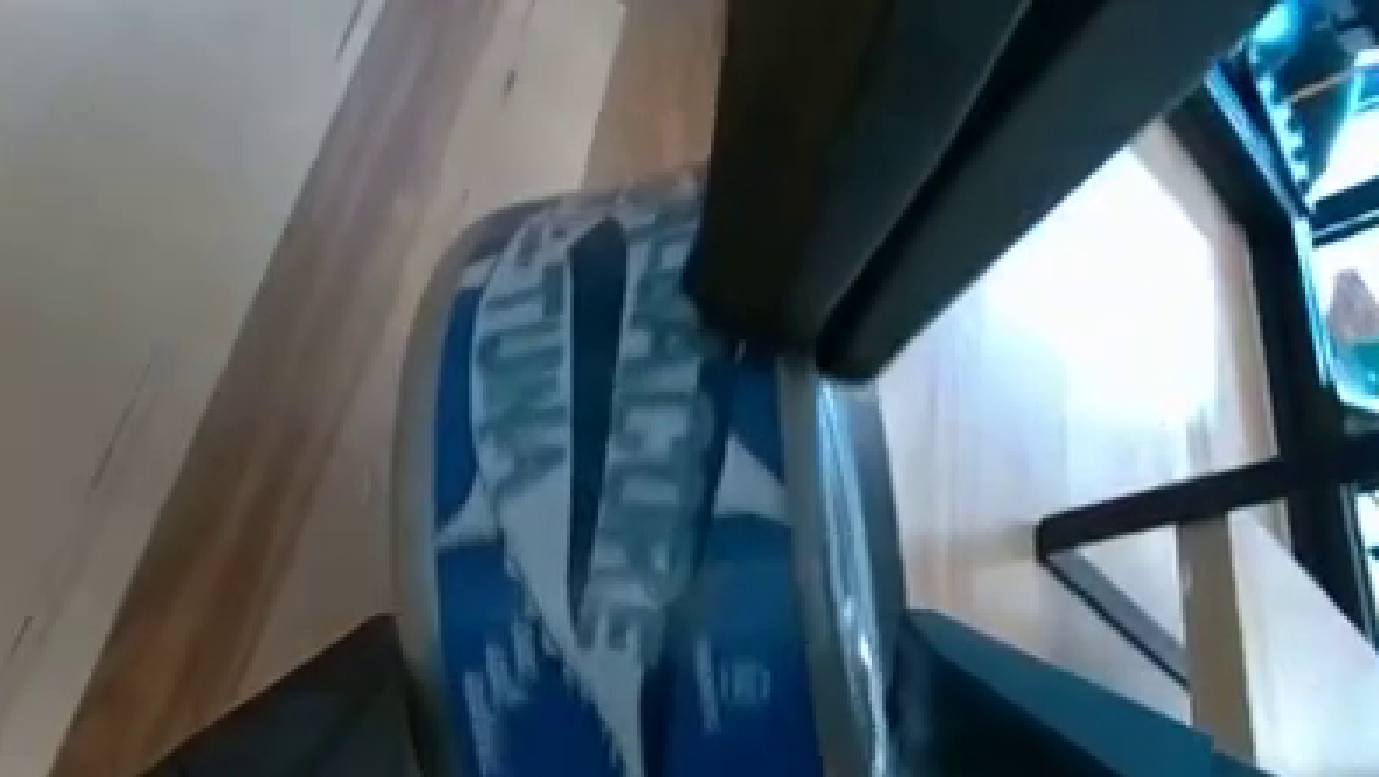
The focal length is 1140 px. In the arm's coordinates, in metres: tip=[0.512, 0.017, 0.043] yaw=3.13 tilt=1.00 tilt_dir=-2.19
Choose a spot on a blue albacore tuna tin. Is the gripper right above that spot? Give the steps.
Blue albacore tuna tin: pixel (649, 554)
Going straight down, the gripper lands at: (387, 724)
Error right in the picture ≈ -0.023 m, ignoring height (the point only appears right of the landing spot because of the viewpoint)
Error up in the picture ≈ 0.001 m
Picture right, in the arm's axes = (cos(yaw), sin(yaw)) = (cos(3.13), sin(3.13)) = (-1.000, 0.012)
Picture up, in the arm's axes = (-sin(yaw), cos(yaw)) = (-0.012, -1.000)
Move = error right × picture right + error up × picture up = -0.023 × (-1.000, 0.012) + 0.001 × (-0.012, -1.000) = (0.023, -0.001) m
Target = tip + move = (0.512, 0.017) + (0.023, -0.001) = (0.535, 0.016) m
Distance to move = √(0.023² + (-0.001)²) = 0.023 m
Lined up (within 0.02 m)? 0.023 ≥ 0.02, so no
